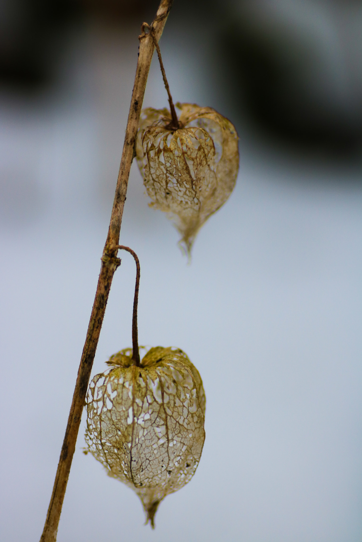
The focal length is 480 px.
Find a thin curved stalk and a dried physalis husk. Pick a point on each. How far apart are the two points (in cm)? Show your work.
Thin curved stalk: at (134, 306), depth ≈ 12.9 cm
Dried physalis husk: at (147, 423), depth ≈ 12.6 cm
Offset across the image ≈ 3.1 cm
Depth offset = 12.9 - 12.6 = 0.3 cm
Straight-line distance = √(offset across the image² + depth offset²) = √(3.1² + 0.3²) = 3.1 cm
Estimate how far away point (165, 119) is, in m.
0.144
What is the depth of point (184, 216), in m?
0.151
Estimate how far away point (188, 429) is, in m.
0.130
